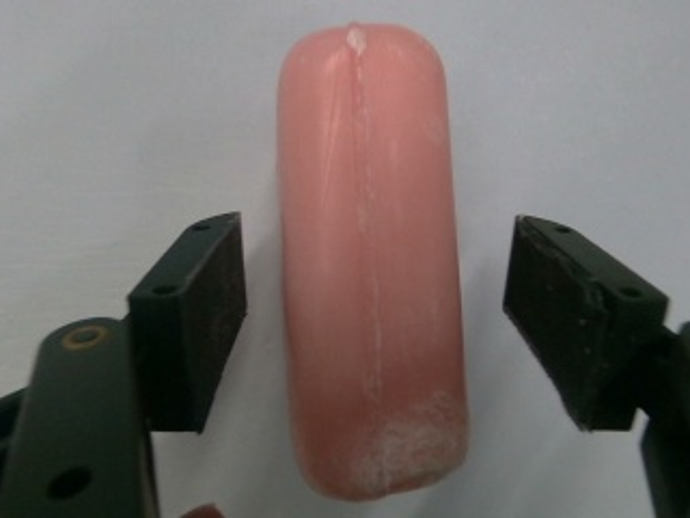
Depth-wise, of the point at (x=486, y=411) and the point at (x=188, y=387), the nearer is the point at (x=188, y=387).
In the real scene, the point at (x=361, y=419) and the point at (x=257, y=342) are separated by 5.7 centimetres, point to point.
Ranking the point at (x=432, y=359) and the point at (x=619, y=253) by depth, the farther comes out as the point at (x=619, y=253).
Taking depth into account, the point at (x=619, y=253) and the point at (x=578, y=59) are 5.9 centimetres apart.
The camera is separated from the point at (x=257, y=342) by 12.2 centimetres.
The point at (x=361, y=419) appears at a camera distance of 7.1 centimetres.
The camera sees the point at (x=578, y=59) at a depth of 13.9 centimetres.
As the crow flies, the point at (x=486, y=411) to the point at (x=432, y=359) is 6.7 centimetres.
